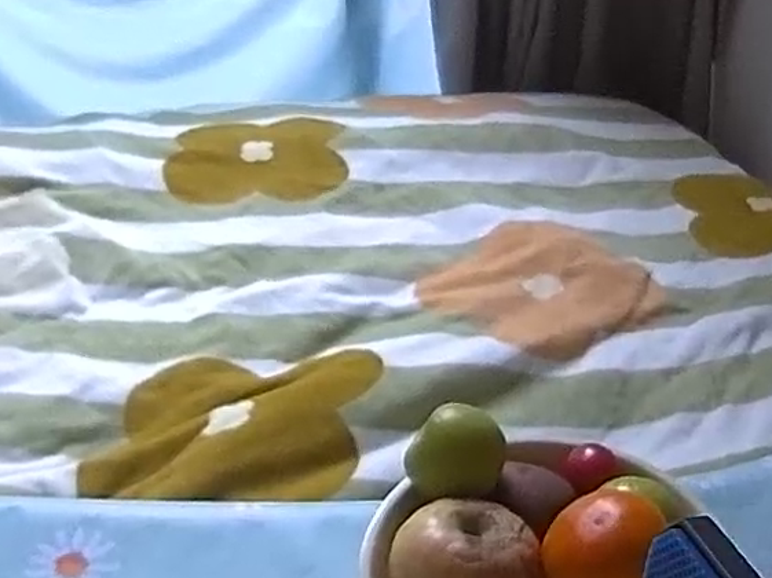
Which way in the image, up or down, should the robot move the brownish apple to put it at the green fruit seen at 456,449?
up
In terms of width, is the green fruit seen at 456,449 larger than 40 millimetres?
yes
